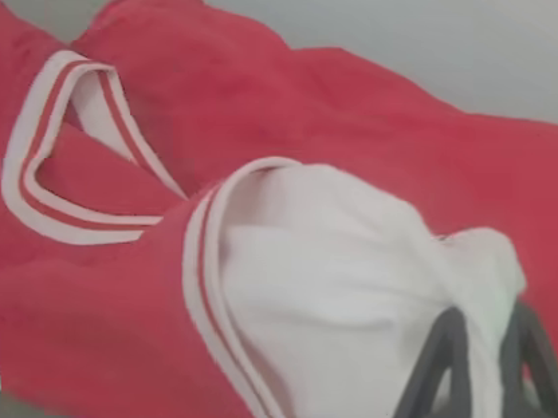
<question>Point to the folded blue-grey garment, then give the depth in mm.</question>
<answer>I don't see any folded blue-grey garment in this image.</answer>
